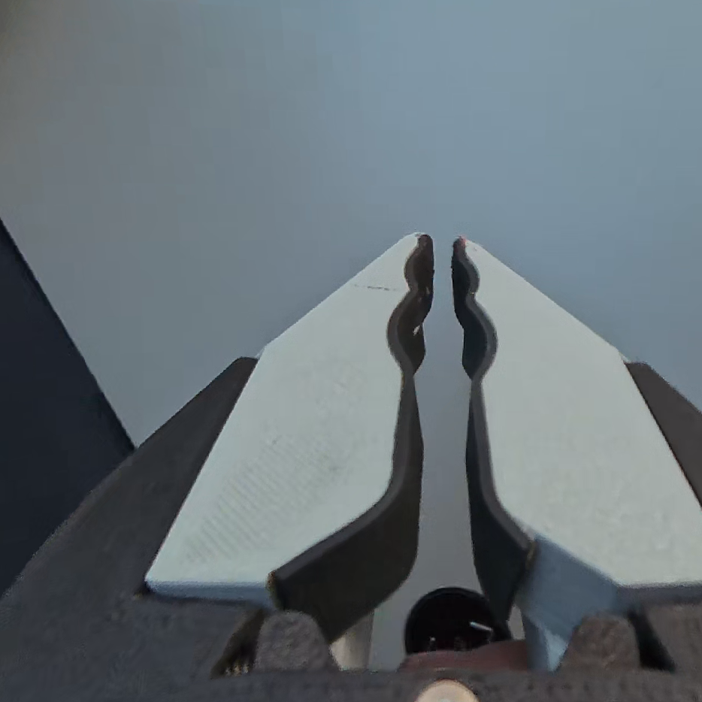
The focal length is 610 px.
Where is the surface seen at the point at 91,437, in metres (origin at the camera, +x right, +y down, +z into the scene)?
(-0.091, 0.029, 0.239)

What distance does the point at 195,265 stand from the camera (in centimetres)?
23.3

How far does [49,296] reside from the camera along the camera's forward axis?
0.259m

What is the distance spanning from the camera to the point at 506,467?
0.251 feet

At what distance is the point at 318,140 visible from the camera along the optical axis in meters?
0.213

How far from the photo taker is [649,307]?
0.171 metres

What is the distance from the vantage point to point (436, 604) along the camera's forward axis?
0.199 metres

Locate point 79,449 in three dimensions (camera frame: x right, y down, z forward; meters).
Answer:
(-0.092, 0.033, 0.234)

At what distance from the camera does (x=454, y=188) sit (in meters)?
0.194

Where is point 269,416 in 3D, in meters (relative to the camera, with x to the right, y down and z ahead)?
(-0.011, 0.009, 0.089)

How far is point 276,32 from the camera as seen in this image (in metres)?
0.219

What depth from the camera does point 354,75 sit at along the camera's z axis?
0.207m
